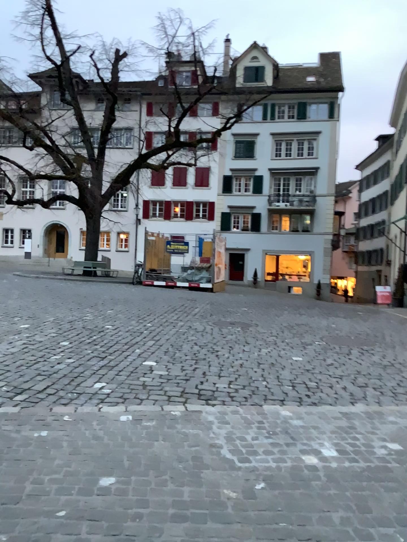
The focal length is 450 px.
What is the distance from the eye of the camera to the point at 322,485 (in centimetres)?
269

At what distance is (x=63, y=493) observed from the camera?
2.40 meters

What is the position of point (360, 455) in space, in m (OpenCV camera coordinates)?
(1.11, 1.34, 3.14)

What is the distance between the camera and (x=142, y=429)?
3355 mm

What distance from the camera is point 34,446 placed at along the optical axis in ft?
9.76

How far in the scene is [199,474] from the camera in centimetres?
269

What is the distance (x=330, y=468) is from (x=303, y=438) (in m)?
0.47

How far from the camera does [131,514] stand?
2.27 meters

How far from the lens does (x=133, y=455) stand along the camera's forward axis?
291 cm

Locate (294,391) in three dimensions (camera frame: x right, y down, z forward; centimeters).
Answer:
(93, 128, 452)

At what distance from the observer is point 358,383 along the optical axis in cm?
484

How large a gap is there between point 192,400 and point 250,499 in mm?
1747

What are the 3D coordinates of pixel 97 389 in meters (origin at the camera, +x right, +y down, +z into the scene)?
(-1.02, 1.21, 4.34)

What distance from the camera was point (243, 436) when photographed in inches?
132
